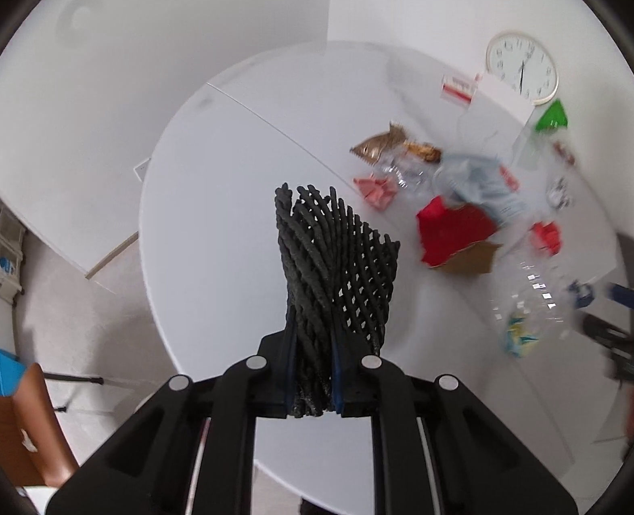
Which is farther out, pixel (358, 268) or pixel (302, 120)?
Pixel (302, 120)
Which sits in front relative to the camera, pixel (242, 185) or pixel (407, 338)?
Pixel (407, 338)
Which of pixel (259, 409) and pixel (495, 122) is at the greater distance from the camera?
Pixel (495, 122)
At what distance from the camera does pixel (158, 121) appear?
28.7 in
